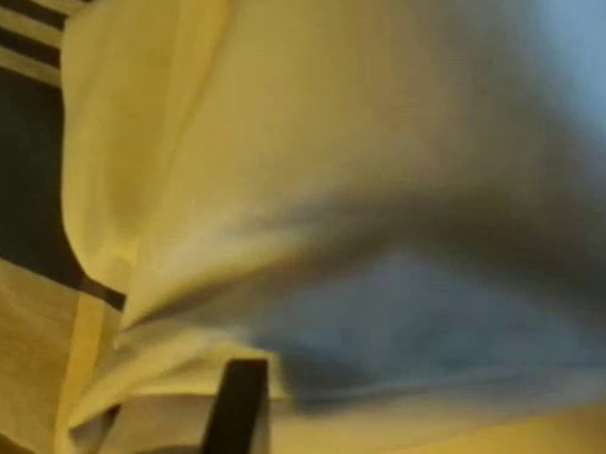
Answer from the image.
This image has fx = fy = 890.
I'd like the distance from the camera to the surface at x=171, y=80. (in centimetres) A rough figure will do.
21 centimetres, roughly.
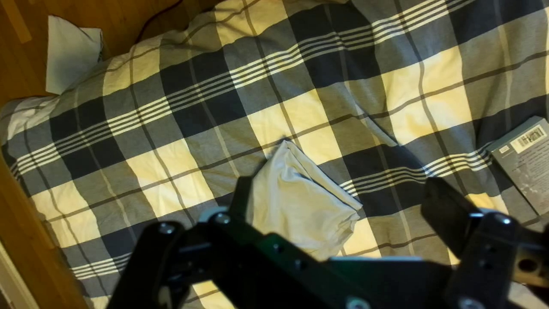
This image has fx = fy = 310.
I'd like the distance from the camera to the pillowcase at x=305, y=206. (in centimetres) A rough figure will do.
70 centimetres, roughly.
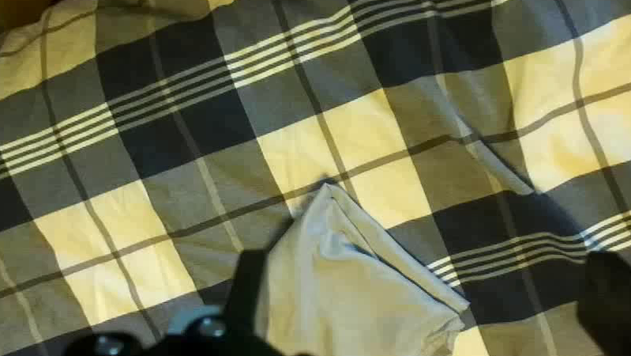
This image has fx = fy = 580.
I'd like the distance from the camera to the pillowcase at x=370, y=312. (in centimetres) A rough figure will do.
69 centimetres, roughly.
